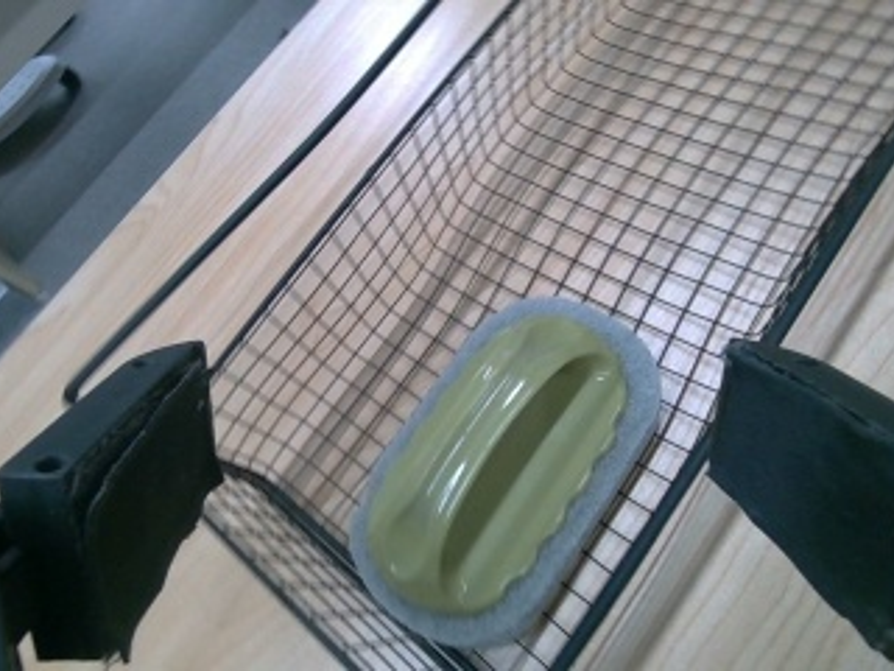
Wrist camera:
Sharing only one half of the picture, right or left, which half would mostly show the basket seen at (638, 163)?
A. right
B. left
A
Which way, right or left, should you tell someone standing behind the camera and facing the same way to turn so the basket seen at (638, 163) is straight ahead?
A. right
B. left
A
